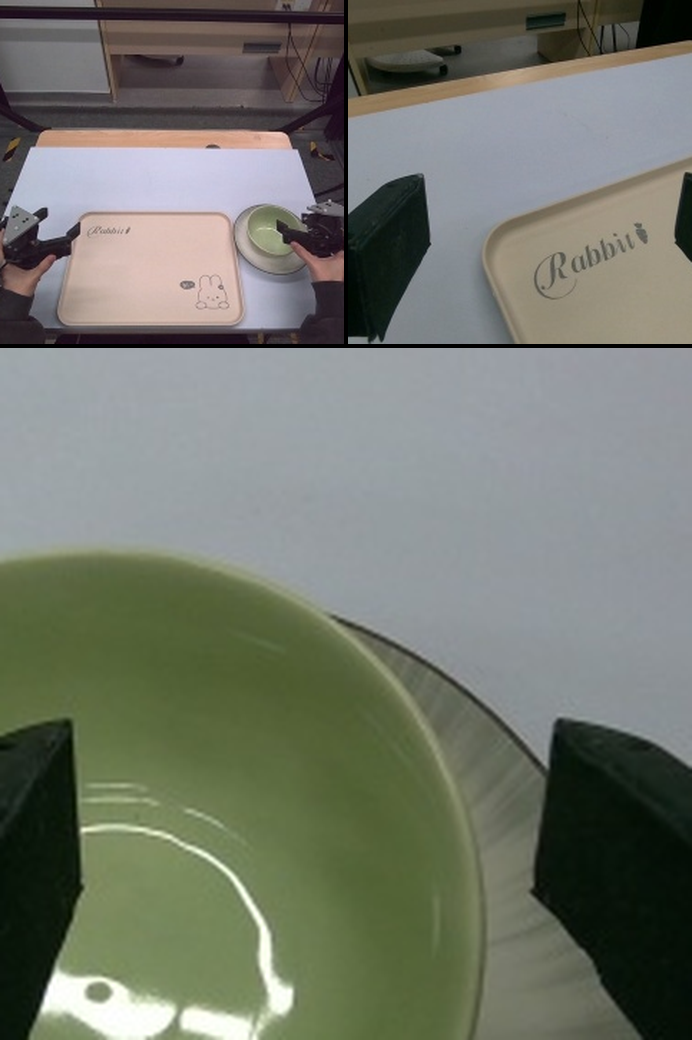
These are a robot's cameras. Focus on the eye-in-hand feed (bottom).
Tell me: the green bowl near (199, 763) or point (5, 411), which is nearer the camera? In this photo, of the green bowl near (199, 763) and point (5, 411), the one closer to the camera is the green bowl near (199, 763).
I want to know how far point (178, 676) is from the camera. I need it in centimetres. Point (178, 676) appears at a camera distance of 15.1 cm.
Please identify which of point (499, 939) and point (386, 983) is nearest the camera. In the comparison between point (499, 939) and point (386, 983), the closer to the camera is point (386, 983).
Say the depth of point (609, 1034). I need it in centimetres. In camera coordinates, point (609, 1034) has a depth of 14.0 cm.
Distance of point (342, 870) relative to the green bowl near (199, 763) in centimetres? Going straight from the green bowl near (199, 763) to point (342, 870) covers 3.7 cm.
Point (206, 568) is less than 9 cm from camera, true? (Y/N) N
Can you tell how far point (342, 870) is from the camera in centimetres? Point (342, 870) has a depth from the camera of 14.6 cm.
